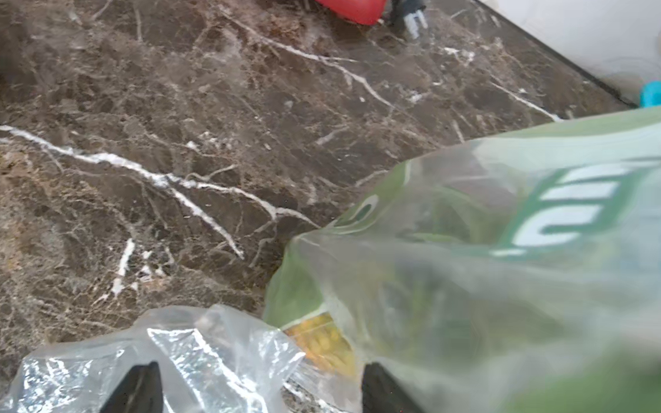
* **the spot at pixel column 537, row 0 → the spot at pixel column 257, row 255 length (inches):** 20.0
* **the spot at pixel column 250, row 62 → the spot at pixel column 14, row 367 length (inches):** 11.7
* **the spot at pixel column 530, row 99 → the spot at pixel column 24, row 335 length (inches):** 22.5
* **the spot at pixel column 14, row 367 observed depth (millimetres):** 238
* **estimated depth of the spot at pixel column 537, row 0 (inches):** 22.3
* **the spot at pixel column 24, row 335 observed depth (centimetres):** 24.4
